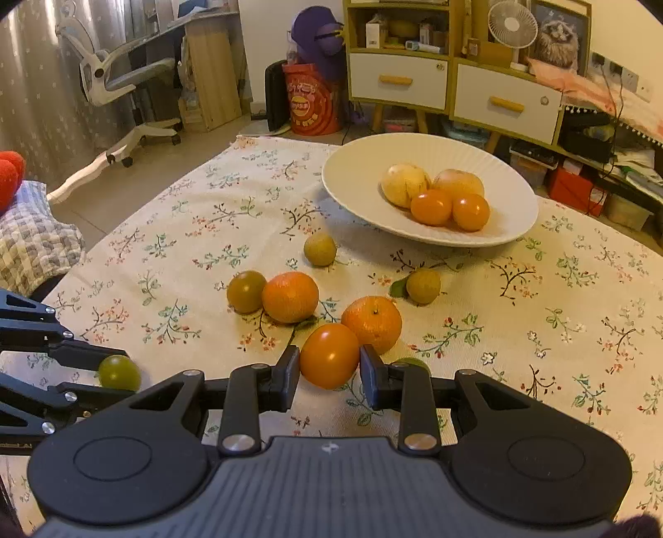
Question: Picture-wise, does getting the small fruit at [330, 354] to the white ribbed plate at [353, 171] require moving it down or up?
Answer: Up.

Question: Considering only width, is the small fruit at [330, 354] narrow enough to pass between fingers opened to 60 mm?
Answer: Yes.

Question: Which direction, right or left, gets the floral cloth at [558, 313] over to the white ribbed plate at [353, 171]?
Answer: Left.

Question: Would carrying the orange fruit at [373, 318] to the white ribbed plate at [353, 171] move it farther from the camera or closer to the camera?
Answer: Farther.

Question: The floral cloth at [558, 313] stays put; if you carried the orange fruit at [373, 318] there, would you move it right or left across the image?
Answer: Right.

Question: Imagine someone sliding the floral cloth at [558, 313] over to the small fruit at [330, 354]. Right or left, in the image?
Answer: Left.

